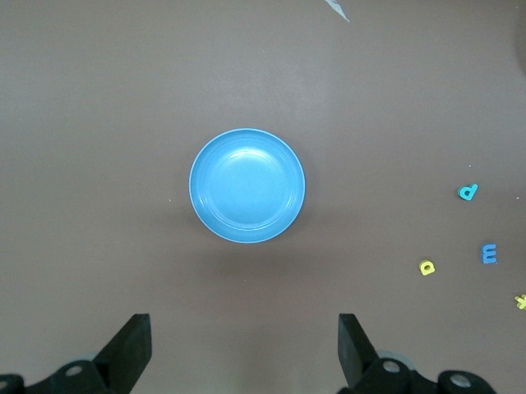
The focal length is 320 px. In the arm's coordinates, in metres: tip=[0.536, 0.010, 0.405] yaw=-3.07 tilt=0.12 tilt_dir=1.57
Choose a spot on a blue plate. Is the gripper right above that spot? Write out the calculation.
Blue plate: pixel (247, 178)
Going straight down, the gripper lands at: (261, 189)
Offset right in the image ≈ -0.024 m
Offset up in the image ≈ 0.020 m
Image right, in the arm's axes = (cos(yaw), sin(yaw)) = (cos(-3.07), sin(-3.07)) = (-0.997, -0.072)
Image up, in the arm's axes = (-sin(yaw), cos(yaw)) = (0.072, -0.997)
Move = offset right × image right + offset up × image up = -0.024 × (-0.997, -0.072) + 0.020 × (0.072, -0.997) = (0.025, -0.018) m
Goal = tip + move = (0.536, 0.010) + (0.025, -0.018) = (0.561, -0.008) m
Length of the move = √(0.025² + (-0.018)²) = 0.031 m
Lined up (within 0.02 m)? 0.031 ≥ 0.02, so no
